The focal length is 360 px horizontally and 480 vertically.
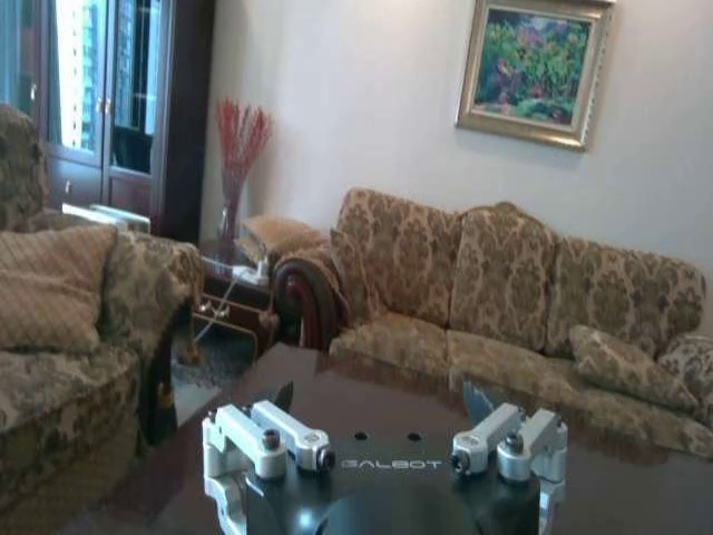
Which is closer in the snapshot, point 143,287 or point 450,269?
point 143,287

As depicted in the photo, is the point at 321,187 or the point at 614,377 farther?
the point at 321,187

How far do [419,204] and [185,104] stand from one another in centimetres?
167.6

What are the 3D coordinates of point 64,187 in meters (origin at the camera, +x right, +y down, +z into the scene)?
(-2.117, -0.439, 2.541)

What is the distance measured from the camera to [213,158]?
276.6 centimetres

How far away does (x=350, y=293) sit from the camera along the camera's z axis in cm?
178.5

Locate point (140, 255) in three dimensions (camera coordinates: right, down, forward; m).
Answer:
(-0.776, -0.038, 1.259)

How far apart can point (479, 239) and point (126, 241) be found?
1764 mm

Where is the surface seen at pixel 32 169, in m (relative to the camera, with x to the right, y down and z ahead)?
(-1.257, -0.287, 1.367)

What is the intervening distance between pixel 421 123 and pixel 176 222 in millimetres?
1791

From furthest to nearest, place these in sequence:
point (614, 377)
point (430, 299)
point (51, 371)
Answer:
point (430, 299) → point (614, 377) → point (51, 371)

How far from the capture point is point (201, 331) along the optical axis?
1.891 metres

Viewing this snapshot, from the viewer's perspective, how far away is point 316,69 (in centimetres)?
254.8

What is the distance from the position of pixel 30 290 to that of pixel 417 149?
205.8 cm

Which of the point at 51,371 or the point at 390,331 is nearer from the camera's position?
the point at 51,371

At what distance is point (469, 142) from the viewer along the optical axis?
2.392 m

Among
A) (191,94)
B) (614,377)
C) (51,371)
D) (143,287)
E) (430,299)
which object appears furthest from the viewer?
(191,94)

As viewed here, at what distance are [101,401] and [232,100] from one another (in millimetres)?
2118

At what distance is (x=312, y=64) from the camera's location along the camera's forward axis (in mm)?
2551

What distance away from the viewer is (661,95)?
7.067 ft

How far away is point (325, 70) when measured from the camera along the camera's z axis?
2.536 metres

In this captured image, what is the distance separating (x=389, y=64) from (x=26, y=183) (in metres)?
1.988

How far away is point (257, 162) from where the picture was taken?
2.686 m
